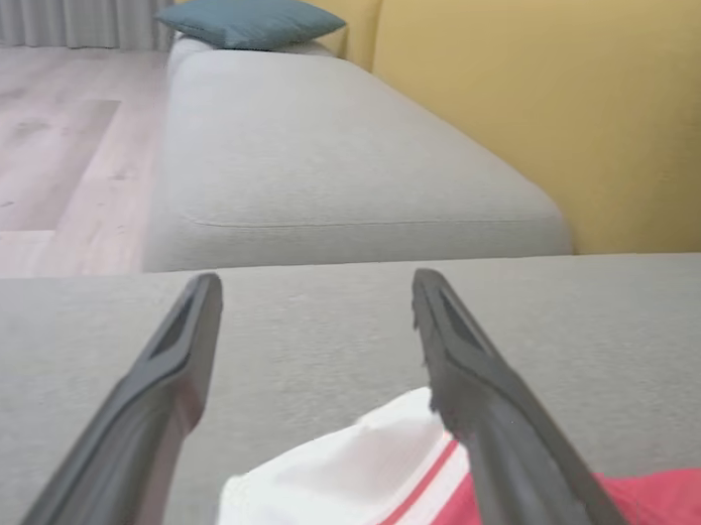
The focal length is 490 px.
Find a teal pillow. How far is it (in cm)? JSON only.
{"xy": [261, 22], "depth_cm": 153.6}
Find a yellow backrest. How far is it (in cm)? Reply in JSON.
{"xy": [657, 73], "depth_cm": 59.0}
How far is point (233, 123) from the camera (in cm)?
79.0
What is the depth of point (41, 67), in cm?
269.9
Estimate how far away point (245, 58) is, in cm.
128.4
